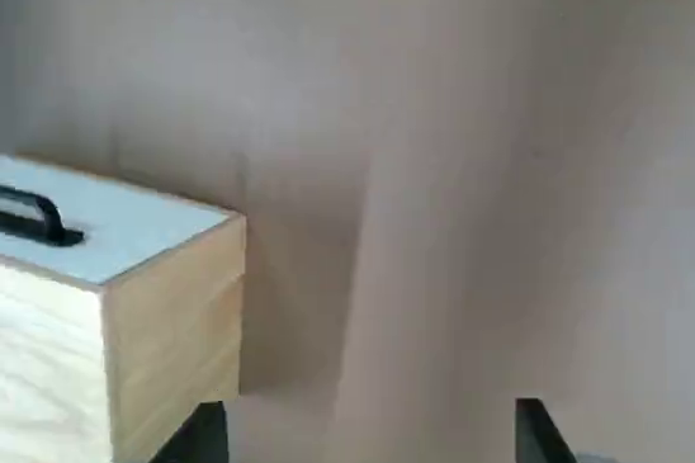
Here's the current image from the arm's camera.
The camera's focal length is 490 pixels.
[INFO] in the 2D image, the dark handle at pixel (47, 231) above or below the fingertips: Above.
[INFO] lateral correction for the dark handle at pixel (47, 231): Left.
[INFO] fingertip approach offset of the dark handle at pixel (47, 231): 26.7 cm.
